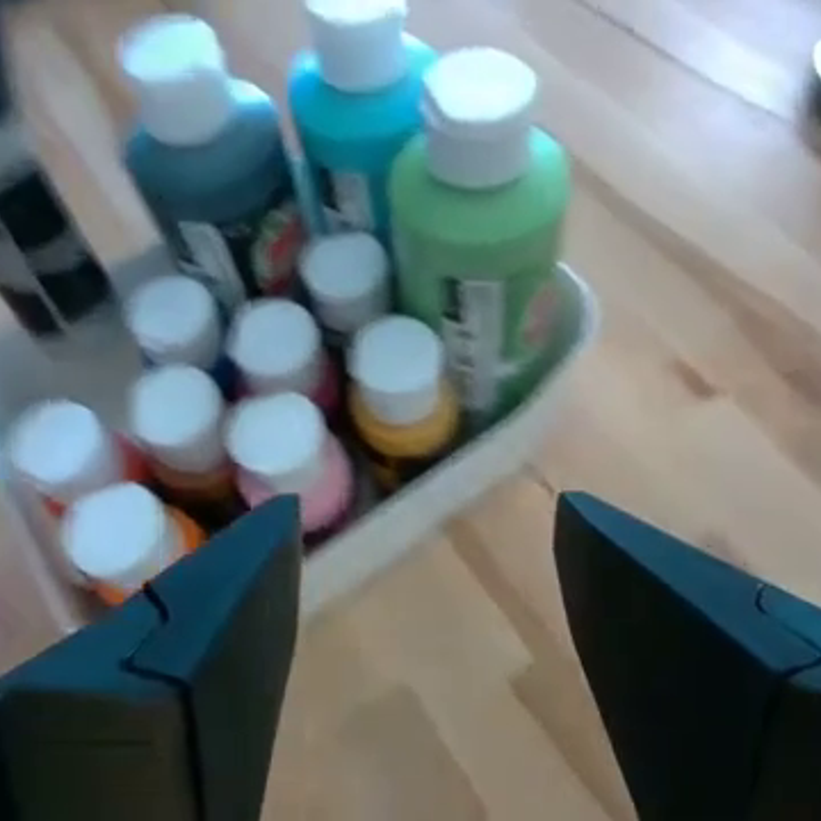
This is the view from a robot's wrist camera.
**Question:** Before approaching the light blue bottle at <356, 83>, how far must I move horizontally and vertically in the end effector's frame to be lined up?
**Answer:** left by 0.6 in and up by 2.6 in

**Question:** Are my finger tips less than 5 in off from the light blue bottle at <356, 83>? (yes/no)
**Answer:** no

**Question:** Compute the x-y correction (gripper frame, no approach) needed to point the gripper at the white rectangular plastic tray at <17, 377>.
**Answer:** left by 5.8 in and down by 1.3 in

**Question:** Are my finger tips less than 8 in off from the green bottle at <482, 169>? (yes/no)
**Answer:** yes

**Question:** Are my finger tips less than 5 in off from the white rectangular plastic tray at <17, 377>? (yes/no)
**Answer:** no

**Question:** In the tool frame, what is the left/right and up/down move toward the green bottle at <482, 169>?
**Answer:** right by 0.6 in and up by 1.8 in

